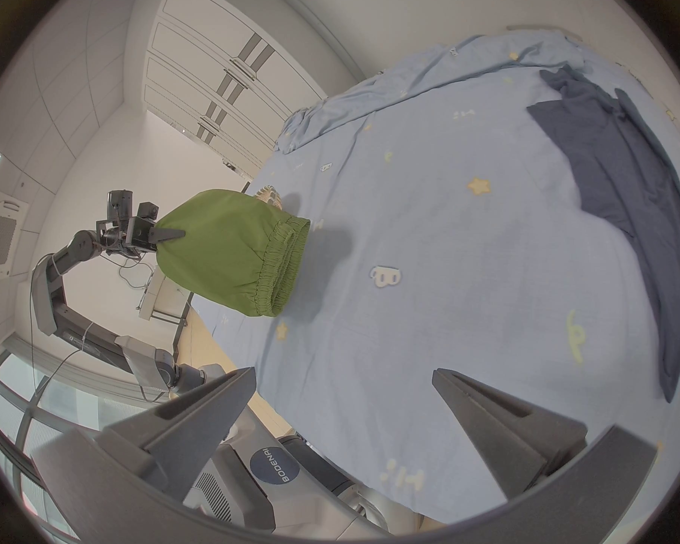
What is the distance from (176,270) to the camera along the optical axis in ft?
0.896

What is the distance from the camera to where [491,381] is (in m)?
0.148

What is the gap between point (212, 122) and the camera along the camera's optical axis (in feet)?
4.624

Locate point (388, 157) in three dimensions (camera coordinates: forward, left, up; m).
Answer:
(0.396, -0.109, 0.258)

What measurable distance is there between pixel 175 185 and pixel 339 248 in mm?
3526

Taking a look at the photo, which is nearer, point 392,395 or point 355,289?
point 392,395

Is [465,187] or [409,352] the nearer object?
[409,352]

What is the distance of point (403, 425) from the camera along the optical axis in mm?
178

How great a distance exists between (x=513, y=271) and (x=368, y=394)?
0.229m

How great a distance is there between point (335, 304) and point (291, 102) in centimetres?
155.7

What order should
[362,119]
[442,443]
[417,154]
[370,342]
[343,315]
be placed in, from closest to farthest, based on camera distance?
[442,443], [370,342], [343,315], [417,154], [362,119]

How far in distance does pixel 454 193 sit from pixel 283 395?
0.437m

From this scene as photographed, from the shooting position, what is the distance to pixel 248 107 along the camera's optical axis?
121.3 centimetres

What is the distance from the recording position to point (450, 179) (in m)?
0.277

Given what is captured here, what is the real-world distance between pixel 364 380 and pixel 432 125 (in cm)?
52.6

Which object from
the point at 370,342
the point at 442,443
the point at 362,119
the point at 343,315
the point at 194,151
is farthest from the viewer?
the point at 194,151

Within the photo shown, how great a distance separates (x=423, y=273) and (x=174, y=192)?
366.2 centimetres

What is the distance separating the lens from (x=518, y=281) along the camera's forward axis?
0.168m

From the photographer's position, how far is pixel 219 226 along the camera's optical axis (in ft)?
0.942

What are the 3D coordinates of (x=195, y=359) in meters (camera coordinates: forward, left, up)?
(2.036, 1.884, -1.124)

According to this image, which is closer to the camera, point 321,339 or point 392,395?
point 392,395

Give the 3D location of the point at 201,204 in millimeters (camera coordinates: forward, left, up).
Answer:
(302, 254, 125)

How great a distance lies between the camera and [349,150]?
0.516 metres
